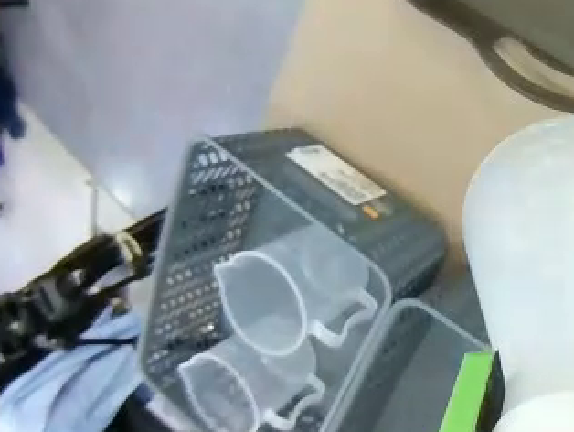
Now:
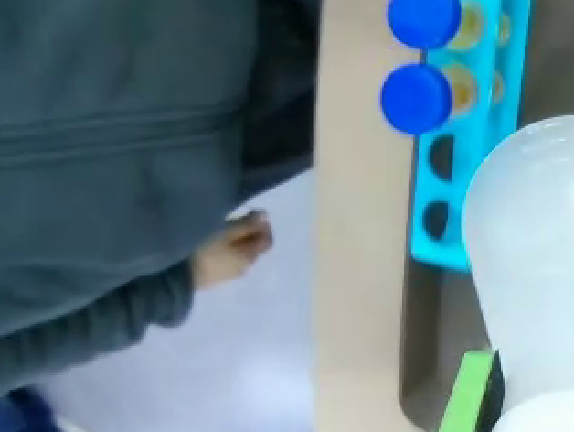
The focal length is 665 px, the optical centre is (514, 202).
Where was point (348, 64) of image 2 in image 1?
out of view
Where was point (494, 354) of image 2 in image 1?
on the gripper
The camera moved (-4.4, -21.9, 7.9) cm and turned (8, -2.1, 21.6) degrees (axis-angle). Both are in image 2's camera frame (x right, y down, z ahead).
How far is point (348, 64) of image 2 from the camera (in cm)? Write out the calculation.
Same point in image 1: out of view, so can't triangulate
Estimated depth ≈ 44.1 cm
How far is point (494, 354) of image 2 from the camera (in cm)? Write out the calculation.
Same point in image 1: it moves with the camera, so can't triangulate
Estimated depth ≈ 14.8 cm
